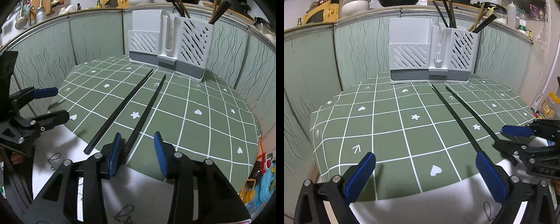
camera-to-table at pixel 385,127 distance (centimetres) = 18.4
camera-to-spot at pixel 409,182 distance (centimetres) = 11.7
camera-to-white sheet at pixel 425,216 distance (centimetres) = 8.5
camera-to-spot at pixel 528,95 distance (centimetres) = 62.0
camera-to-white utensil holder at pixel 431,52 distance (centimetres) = 29.2
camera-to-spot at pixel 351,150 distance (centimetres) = 14.1
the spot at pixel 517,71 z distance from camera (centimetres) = 63.2
